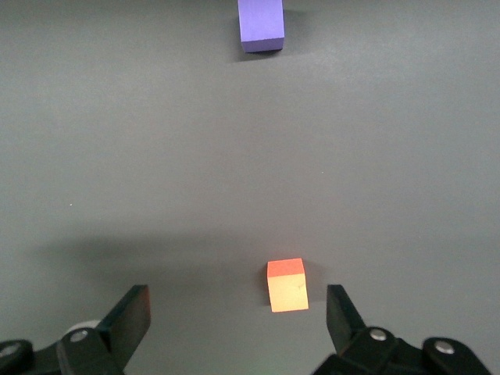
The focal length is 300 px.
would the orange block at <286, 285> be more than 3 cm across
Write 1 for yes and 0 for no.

1

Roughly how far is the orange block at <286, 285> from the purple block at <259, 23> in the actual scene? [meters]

0.393 m

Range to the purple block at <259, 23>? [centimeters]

41.9 cm

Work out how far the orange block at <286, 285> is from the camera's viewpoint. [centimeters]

48.5 cm

